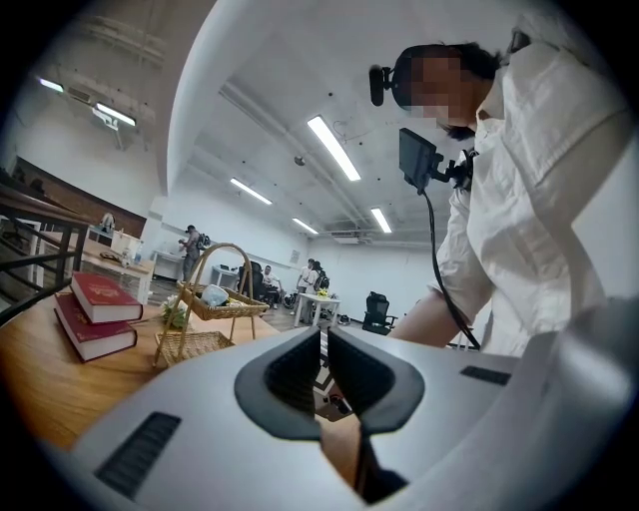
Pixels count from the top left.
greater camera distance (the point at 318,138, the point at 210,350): the point at 318,138
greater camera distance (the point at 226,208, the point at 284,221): the point at 284,221
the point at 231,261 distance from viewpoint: 14.9 feet
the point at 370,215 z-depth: 15.9 feet
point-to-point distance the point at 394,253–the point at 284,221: 14.5 feet
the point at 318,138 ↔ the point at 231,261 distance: 14.3 feet
